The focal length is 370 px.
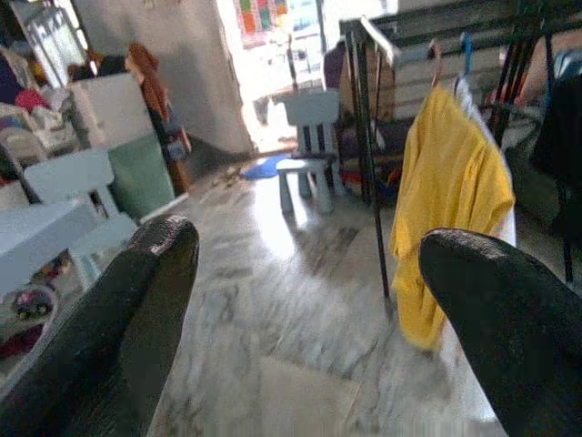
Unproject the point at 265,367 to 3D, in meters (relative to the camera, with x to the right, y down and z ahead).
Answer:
(-0.092, 0.461, 1.146)

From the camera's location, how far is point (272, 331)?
1282 millimetres

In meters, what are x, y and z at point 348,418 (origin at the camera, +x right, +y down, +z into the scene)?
(0.138, 0.515, 0.953)

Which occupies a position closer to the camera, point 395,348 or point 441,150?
point 441,150

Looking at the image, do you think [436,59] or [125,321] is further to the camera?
[436,59]

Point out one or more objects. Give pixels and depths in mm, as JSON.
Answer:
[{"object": "yellow shirt", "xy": [450, 191], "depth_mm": 629}]

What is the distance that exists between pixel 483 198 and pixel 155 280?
1.924ft

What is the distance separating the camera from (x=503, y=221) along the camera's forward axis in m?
0.544

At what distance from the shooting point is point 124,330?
0.061 metres

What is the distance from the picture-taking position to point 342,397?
1009mm

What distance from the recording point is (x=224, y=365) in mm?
1182

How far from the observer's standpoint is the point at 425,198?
2.204 feet

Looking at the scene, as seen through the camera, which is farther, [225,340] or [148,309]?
[225,340]

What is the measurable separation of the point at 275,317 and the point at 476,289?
131.7 centimetres

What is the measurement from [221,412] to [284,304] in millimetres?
462

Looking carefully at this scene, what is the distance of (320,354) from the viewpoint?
1153mm

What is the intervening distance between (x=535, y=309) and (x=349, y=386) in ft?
3.530

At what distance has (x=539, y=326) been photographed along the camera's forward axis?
0.064 m
